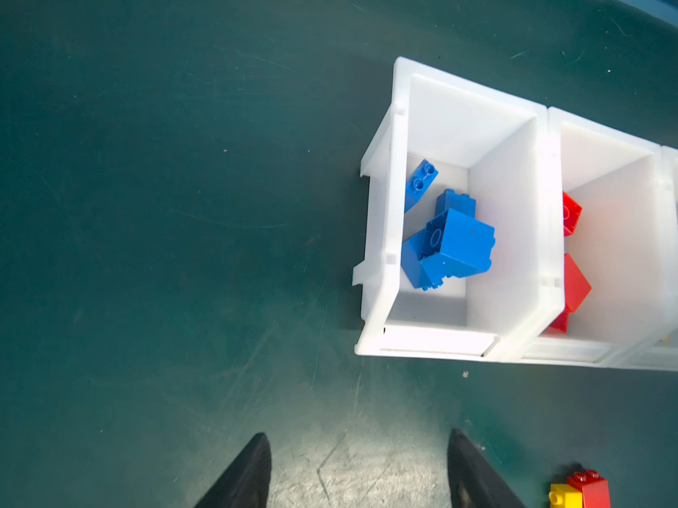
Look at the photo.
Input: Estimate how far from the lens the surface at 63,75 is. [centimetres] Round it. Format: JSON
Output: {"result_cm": 22}
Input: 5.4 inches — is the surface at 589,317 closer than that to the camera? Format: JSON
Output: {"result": false}
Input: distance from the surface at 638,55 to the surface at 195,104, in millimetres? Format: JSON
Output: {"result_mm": 531}
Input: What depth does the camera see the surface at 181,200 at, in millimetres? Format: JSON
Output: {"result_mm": 221}
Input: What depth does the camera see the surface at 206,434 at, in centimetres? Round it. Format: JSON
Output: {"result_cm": 20}
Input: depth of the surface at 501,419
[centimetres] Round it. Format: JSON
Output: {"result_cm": 24}
